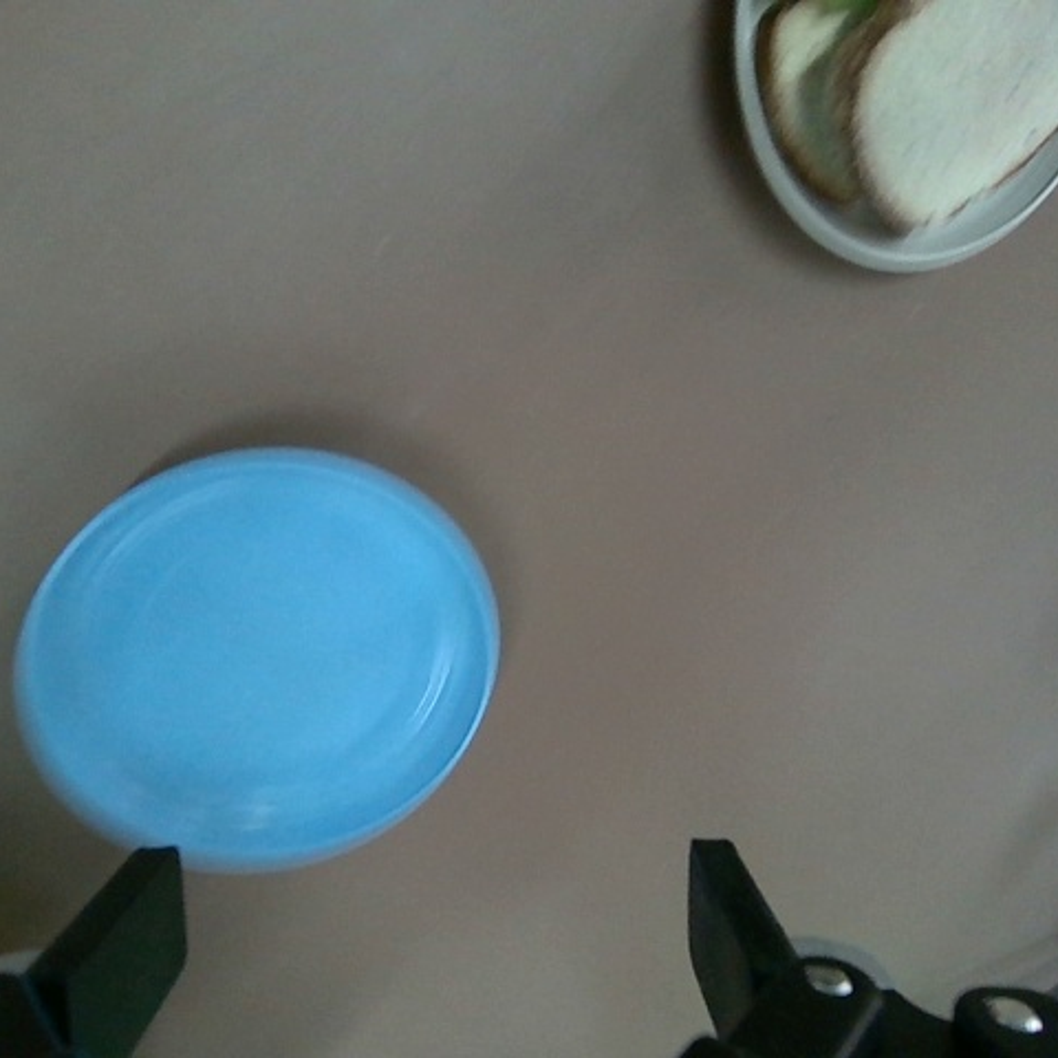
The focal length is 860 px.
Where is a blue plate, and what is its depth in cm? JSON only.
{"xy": [256, 662], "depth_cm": 38.4}
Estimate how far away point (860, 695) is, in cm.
50.8
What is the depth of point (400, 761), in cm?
41.8
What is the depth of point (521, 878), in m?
0.481
